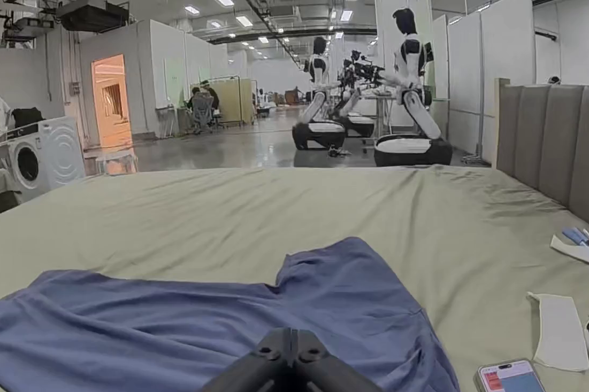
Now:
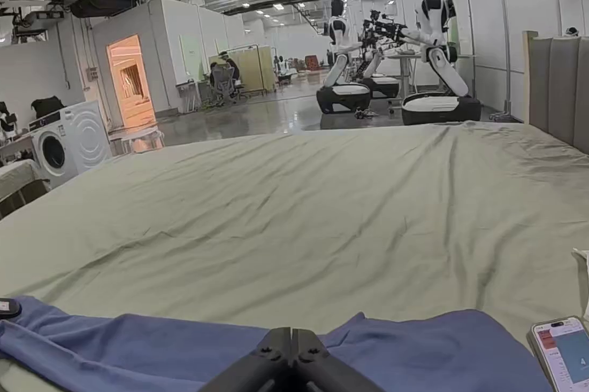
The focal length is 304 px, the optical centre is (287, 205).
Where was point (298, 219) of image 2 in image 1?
[259, 256]
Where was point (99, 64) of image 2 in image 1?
[82, 79]
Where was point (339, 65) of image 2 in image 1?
[317, 102]
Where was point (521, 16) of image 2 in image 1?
[497, 63]
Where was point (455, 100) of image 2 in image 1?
[427, 142]
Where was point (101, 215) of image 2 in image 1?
[70, 235]
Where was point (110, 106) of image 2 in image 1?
[89, 123]
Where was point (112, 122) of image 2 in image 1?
[89, 139]
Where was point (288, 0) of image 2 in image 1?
[273, 34]
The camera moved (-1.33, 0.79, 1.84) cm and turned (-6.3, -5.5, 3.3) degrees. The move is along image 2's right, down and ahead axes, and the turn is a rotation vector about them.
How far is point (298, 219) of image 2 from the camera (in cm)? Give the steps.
Same point in image 1: (259, 256)
Lens distortion: small
Without the rotation = (259, 256) rotated by (6.3, 5.5, -3.3) degrees = (290, 223)
Shift in x = 290 - 298 = -8 px, too small to triangulate
Depth ≈ 52.5 cm
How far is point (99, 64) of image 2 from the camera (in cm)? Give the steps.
Same point in image 1: (82, 79)
Lens distortion: too large to triangulate
Depth ≈ 682.9 cm
